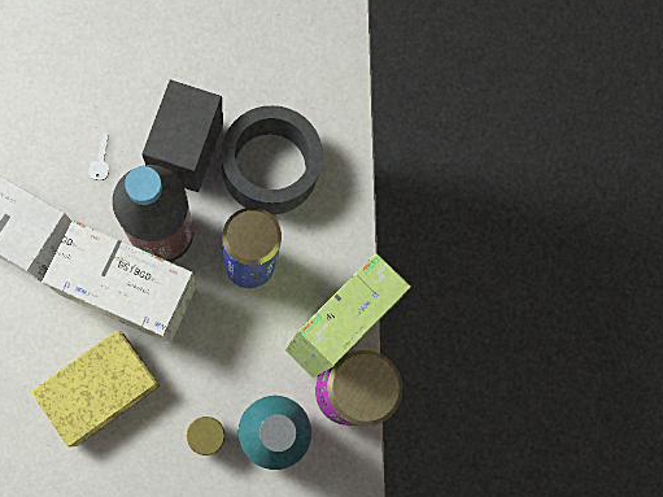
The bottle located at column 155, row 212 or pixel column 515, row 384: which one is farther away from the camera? Pixel column 515, row 384
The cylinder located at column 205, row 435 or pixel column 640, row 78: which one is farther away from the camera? Pixel column 640, row 78
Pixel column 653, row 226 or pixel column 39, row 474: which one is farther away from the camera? Pixel column 653, row 226
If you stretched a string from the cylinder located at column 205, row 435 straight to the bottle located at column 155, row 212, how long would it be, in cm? Approx. 22 centimetres
